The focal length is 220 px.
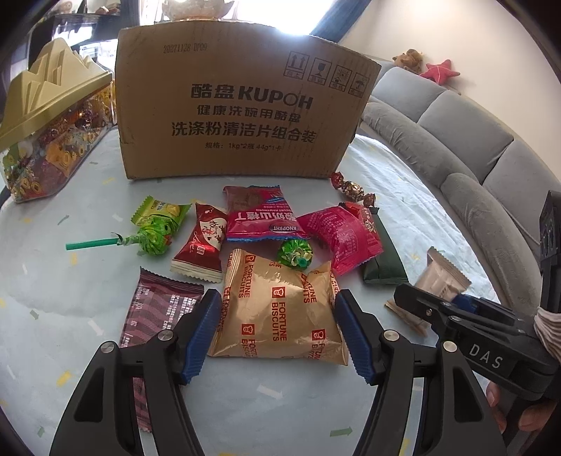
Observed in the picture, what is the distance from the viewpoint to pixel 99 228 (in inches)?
5.25

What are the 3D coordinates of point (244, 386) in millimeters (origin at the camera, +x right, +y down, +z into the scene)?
(-18, 80, 97)

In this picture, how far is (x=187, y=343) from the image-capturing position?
6.7cm

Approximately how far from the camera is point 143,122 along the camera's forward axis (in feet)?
0.439

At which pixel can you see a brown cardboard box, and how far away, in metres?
(242,109), 0.153 metres

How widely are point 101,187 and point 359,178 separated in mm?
316

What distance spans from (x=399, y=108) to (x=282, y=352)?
194.3cm

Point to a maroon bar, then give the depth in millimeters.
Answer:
[158,309], 106 millimeters

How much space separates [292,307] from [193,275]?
66 mm

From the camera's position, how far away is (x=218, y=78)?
0.126m

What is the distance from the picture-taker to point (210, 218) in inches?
5.67

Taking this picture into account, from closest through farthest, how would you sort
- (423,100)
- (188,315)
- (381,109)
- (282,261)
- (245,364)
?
(188,315) < (245,364) < (282,261) < (381,109) < (423,100)

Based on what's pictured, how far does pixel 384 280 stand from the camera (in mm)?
160

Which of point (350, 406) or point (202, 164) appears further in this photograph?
point (202, 164)

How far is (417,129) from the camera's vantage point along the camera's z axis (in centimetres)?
77.6

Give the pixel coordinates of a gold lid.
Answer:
(49,104)

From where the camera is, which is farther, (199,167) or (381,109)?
(381,109)

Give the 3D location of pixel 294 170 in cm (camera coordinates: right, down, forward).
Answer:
(1.8, -7.3, 22.2)

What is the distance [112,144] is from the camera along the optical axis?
21.2 cm

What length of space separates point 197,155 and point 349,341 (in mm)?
186
